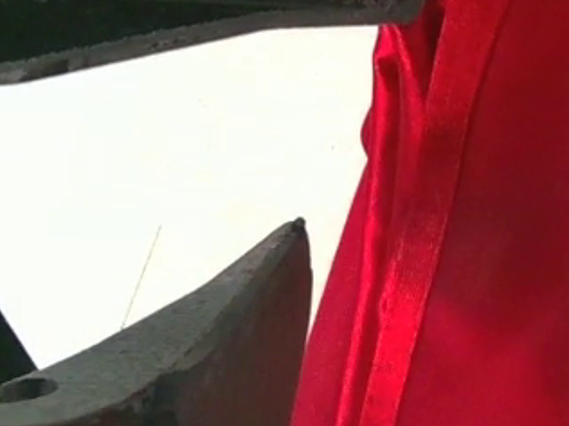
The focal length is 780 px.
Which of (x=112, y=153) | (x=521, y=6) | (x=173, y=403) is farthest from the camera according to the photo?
(x=112, y=153)

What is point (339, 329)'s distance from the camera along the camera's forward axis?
0.19 m

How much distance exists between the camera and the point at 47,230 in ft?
0.87

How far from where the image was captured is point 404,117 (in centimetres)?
15.4

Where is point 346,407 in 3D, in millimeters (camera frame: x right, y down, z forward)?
(16, 47, 192)

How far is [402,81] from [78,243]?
14.3cm

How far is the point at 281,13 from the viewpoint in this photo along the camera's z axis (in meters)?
0.12

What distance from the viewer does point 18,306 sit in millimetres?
278

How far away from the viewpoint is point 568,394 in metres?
0.16

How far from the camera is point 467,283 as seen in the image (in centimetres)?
16.0

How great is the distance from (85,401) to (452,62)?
0.09 m

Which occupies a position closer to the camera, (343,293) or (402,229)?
(402,229)

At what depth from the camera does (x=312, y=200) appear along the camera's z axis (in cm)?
20.9

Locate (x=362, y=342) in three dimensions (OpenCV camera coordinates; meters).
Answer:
(0.019, 0.030, 0.183)

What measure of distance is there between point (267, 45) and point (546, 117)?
3.62 inches

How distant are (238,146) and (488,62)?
0.10m

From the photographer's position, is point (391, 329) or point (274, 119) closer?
point (391, 329)

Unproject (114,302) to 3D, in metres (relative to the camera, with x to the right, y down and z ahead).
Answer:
(-0.049, 0.027, 0.254)

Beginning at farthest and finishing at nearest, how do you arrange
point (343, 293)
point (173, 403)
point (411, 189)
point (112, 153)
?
1. point (112, 153)
2. point (343, 293)
3. point (411, 189)
4. point (173, 403)

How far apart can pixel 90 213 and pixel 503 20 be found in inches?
6.25

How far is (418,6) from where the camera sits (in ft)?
0.42

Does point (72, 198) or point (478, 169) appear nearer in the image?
point (478, 169)

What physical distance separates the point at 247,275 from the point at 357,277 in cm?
7.2
